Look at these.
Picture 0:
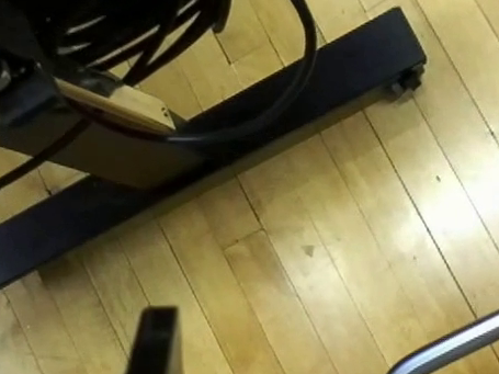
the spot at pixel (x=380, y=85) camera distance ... 35.6 in
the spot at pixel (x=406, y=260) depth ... 37.3 in
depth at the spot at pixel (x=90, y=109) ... 13.8 in
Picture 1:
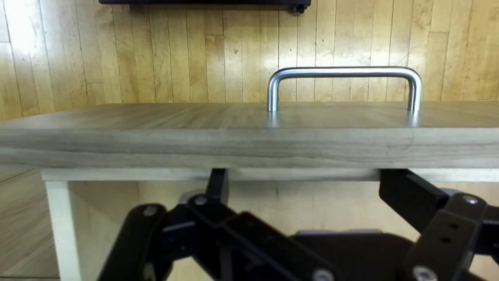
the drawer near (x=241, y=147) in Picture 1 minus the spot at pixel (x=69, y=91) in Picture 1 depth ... -32.2 in
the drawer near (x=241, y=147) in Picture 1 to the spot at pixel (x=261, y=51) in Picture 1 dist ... 32.5 in
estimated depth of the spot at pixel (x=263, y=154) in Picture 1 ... 5.4 in
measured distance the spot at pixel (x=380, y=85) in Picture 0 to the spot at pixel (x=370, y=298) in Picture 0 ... 9.9 in
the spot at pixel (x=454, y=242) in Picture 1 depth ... 3.1 in
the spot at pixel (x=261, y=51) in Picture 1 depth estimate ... 35.8 in
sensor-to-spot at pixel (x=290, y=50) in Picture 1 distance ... 35.7 in
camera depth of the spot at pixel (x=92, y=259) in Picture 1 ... 7.4 in
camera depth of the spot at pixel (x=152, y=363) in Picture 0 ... 5.1 in
